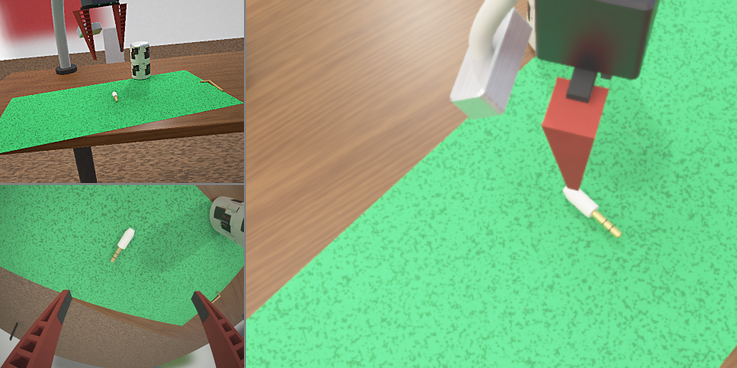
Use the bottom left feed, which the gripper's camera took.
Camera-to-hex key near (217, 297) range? approximately 0.277 m
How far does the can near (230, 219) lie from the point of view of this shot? approximately 0.106 m
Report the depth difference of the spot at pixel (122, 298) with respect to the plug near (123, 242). approximately 0.088 m
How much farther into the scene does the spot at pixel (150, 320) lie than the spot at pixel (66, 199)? approximately 0.181 m
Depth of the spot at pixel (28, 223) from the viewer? approximately 0.153 m
